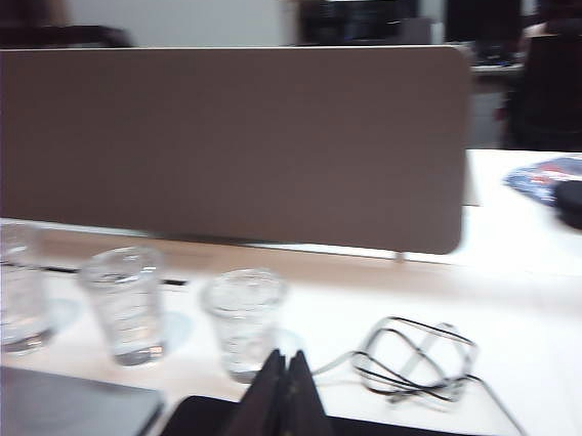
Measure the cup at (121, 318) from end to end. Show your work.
Physical size ~ 13.6 cm
Edges: (120, 249), (123, 365)
Size in pixels = sqrt((123 - 120)**2 + (365 - 249)**2) = 116 px
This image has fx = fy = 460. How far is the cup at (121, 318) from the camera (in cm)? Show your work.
Distance = focal length * physical size / size in pixels = 460 * 13.6 / 116 = 53.9 cm
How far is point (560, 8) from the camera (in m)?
2.760
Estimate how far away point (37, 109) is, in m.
0.803
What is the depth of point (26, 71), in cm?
77.4
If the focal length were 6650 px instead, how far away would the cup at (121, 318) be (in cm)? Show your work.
Distance = focal length * physical size / size in pixels = 6650 * 13.6 / 116 = 779.7 cm
